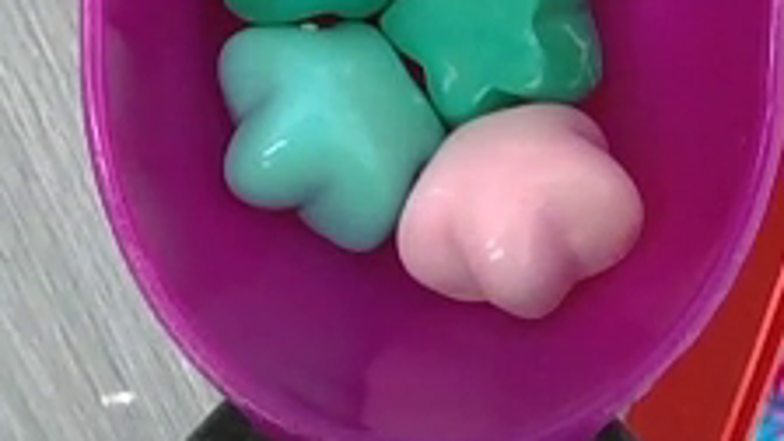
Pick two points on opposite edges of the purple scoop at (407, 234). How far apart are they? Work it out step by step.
True span ≈ 5.2 cm
Opposite edges: (117, 234), (747, 234)
Apparent span = 747 - 117 = 630 px
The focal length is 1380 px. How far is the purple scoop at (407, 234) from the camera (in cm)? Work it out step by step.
Distance from the camera = focal length · true span / apparent span = 1380 · 5.2 / 630 = 11.4 cm
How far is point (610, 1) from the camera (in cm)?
13.1
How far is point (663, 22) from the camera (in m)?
0.12
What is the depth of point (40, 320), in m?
0.34
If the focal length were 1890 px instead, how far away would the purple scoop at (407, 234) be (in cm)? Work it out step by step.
Distance from the camera = focal length · true span / apparent span = 1890 · 5.2 / 630 = 15.6 cm
